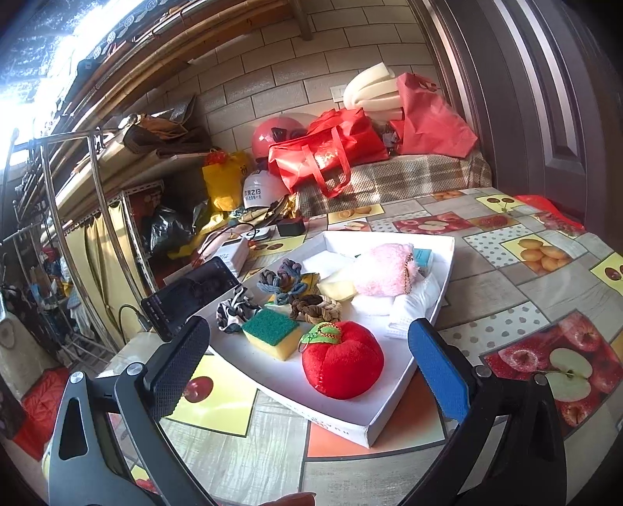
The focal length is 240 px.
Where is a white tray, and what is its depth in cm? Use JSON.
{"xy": [360, 419], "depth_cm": 14.7}
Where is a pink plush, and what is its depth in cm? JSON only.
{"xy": [381, 271], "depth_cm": 22.2}
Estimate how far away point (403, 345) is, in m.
0.20
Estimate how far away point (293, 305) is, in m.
0.26
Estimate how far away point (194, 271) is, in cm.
34.9
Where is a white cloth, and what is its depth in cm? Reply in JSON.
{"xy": [409, 306], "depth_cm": 20.4}
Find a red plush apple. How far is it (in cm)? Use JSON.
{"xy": [342, 355], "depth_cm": 16.0}
